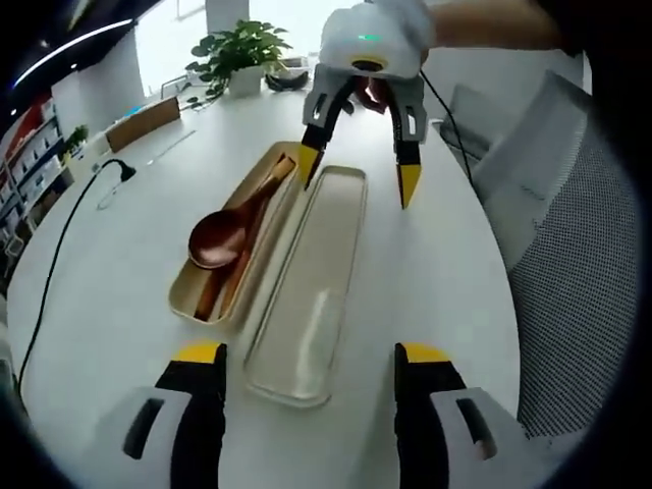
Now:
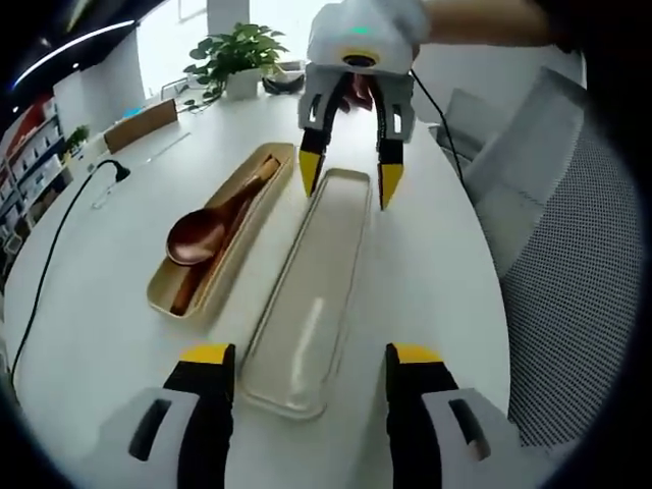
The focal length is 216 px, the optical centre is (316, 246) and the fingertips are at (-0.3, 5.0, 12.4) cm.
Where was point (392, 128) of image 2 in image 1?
[407, 130]
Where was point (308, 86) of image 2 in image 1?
[315, 85]
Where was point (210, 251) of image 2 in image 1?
[234, 253]
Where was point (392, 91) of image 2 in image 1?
[404, 93]
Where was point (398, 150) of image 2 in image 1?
[415, 151]
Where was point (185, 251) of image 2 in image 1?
[210, 253]
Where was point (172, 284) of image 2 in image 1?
[194, 288]
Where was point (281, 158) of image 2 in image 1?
[295, 157]
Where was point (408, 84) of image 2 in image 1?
[418, 86]
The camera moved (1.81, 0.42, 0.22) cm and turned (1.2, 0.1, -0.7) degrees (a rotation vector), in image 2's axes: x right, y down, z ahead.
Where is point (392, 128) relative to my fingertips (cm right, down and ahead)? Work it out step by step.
Match in image 1: (407, 130)
Lens distortion: too large to triangulate
Depth by eye ≈ 15.6 cm
Right of the camera ≈ 6.5 cm
Down from the camera ≈ -10.0 cm
From the fingertips = (right, down, depth) - fingertips = (6.5, -10.0, 15.6) - (-0.3, 5.0, 12.4) = (6.8, -15.0, 3.2) cm
Between the fingers? no
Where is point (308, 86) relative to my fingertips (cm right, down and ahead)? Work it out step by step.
Match in image 1: (315, 85)
Lens distortion: too large to triangulate
Depth by eye ≈ 15.2 cm
Right of the camera ≈ -0.7 cm
Down from the camera ≈ -14.2 cm
From the fingertips = (right, down, depth) - fingertips = (-0.7, -14.2, 15.2) - (-0.3, 5.0, 12.4) = (-0.4, -19.2, 2.8) cm
Between the fingers? no
